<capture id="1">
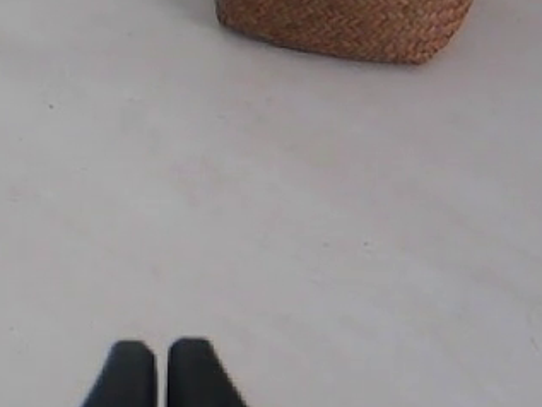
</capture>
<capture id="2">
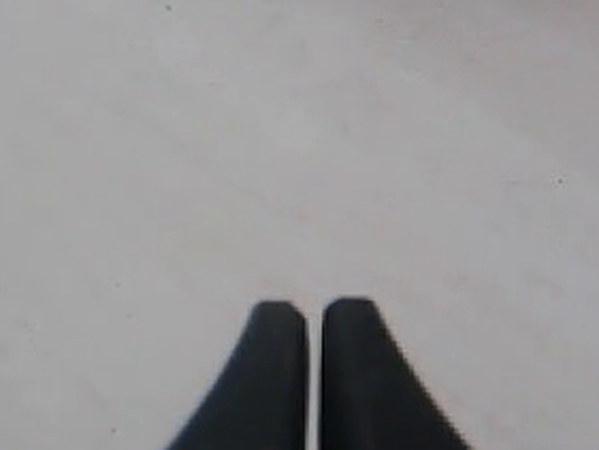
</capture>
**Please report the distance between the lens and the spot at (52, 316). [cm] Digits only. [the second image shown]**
42.6

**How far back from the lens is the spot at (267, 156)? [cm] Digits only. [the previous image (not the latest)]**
51.5

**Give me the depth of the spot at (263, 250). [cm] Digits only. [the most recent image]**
44.3

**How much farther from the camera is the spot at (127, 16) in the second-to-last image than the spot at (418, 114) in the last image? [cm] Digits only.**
12.0

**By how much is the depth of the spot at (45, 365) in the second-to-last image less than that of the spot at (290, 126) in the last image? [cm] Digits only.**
8.3

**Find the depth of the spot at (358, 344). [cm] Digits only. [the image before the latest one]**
42.7

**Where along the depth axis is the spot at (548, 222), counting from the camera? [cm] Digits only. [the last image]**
44.7

